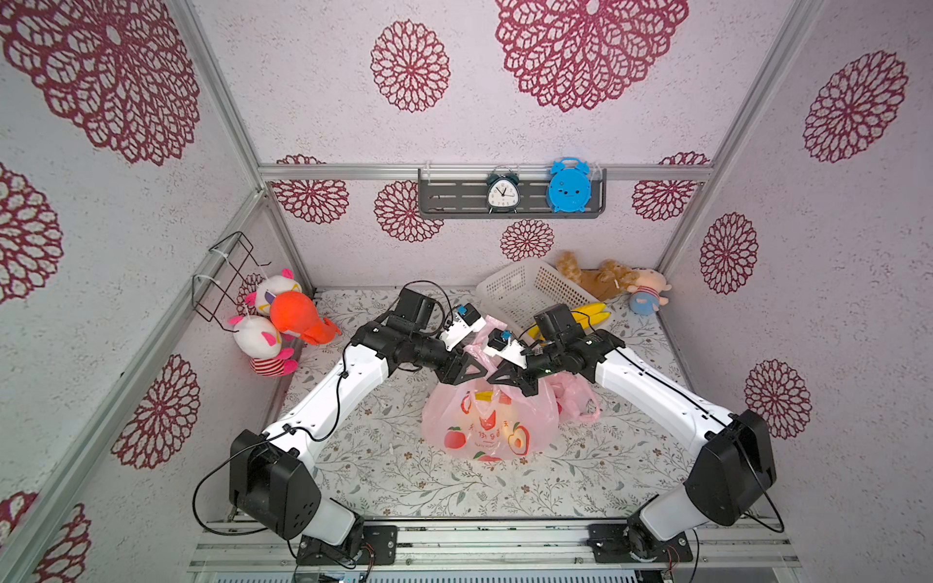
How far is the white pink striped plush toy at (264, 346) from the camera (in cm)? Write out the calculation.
True span ≈ 18.3 cm
Opposite edges: (245, 316), (282, 376)
Span in the image = sqrt((282 - 245)^2 + (376 - 316)^2) = 70 px
Focal length ≈ 360 px
Depth = focal length * true span / span in the image = 360 * 18.3 / 70 = 94.1 cm
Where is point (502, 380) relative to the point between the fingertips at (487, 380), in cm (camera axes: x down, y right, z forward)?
-0.2, 3.0, -1.1
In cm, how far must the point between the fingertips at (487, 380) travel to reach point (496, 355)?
10.2
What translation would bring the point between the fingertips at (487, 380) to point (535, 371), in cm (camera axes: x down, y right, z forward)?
-2.9, 8.7, -7.8
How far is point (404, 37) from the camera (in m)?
0.74
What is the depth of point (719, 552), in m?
0.76
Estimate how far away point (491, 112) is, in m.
0.86
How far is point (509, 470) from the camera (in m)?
0.86
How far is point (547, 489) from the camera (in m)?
0.83
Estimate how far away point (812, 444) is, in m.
0.71
